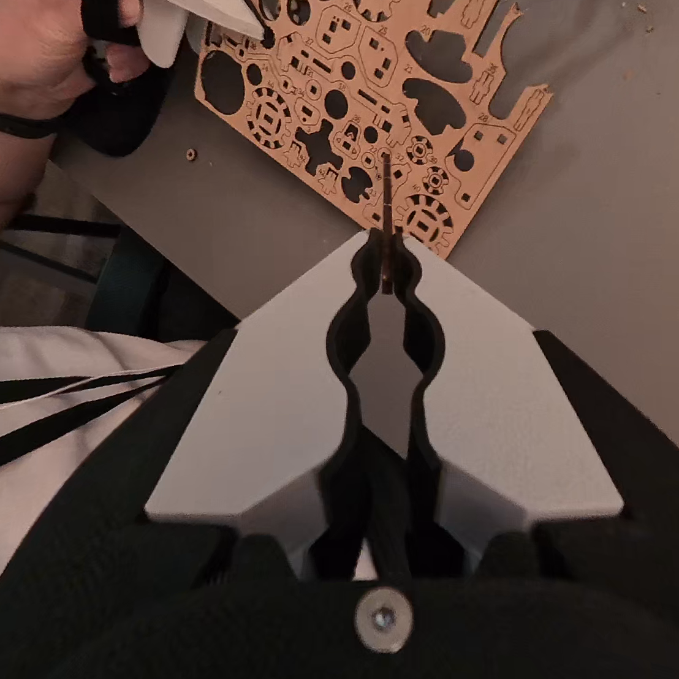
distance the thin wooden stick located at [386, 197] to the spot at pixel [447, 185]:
3 cm
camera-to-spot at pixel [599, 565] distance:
6 cm
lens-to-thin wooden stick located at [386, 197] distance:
22 cm
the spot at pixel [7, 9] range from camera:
26 cm
